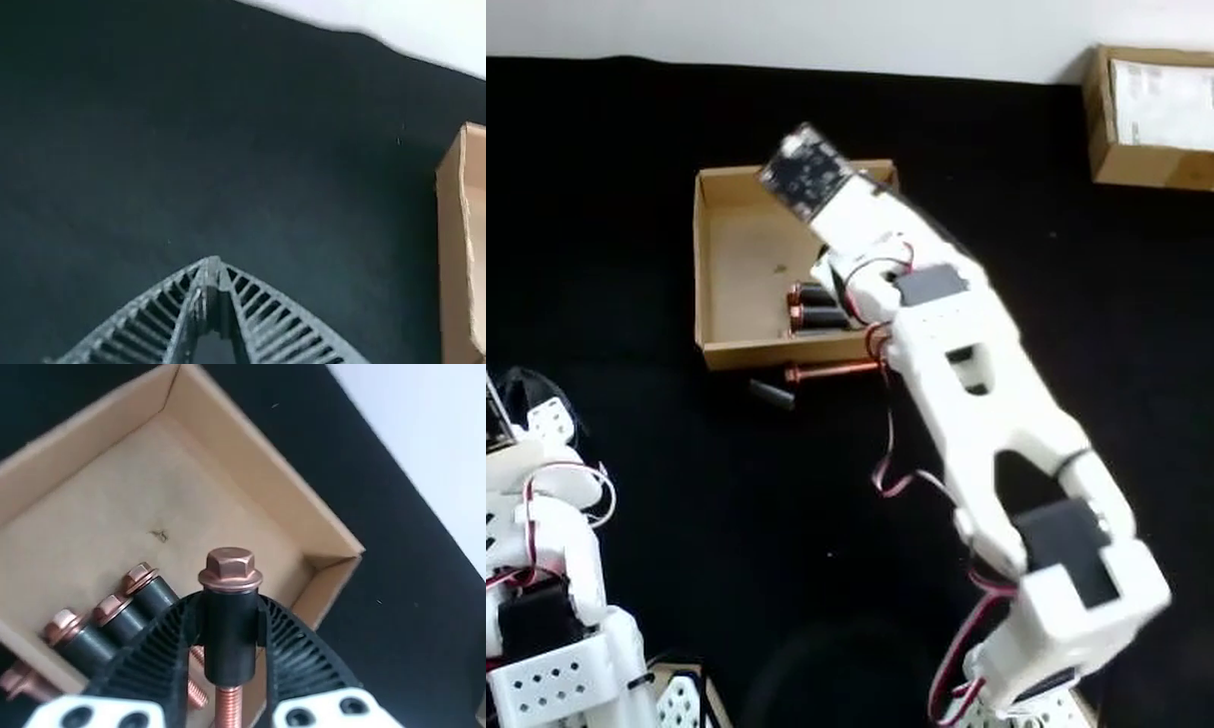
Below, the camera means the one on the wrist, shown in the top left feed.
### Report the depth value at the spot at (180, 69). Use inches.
~20.0 in

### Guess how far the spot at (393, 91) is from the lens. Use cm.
~52.4 cm

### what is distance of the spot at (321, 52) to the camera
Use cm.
~57.2 cm

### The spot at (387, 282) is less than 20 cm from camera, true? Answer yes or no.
no

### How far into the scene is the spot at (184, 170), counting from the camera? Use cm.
~39.4 cm

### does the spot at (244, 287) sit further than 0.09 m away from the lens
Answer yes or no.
yes

